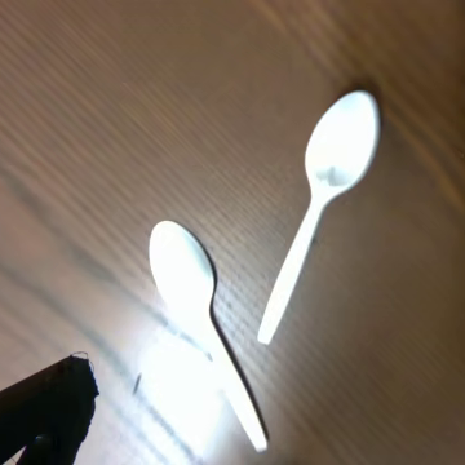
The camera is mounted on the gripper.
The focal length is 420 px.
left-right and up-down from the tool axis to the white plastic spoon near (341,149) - 3 centimeters to the right, 1 centimeter up.
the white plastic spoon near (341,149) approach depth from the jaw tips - 18 centimeters.
